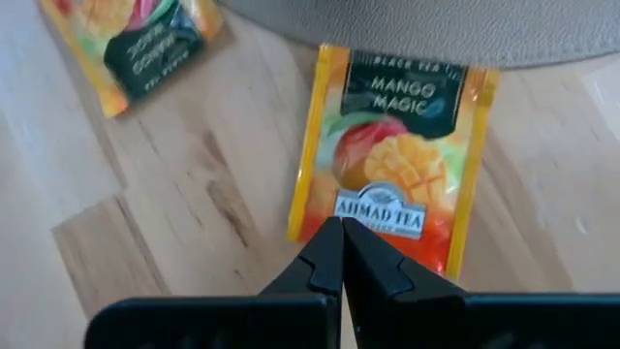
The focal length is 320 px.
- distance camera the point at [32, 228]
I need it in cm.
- 14.1 cm
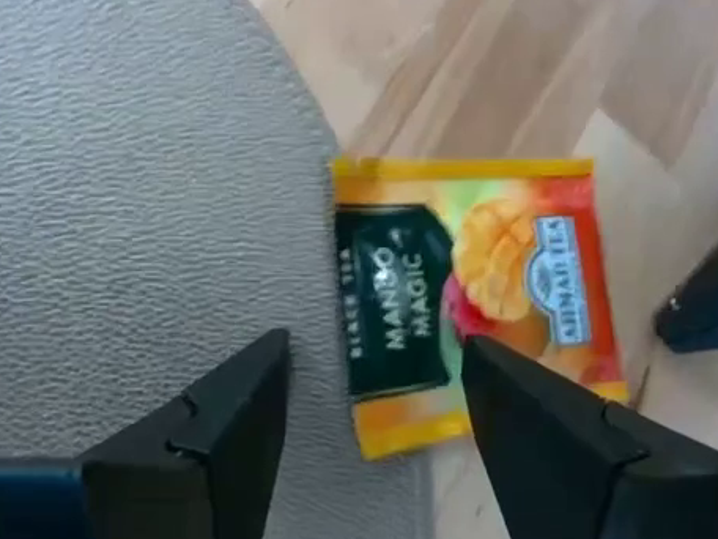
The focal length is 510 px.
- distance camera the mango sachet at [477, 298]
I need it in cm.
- 12.5 cm
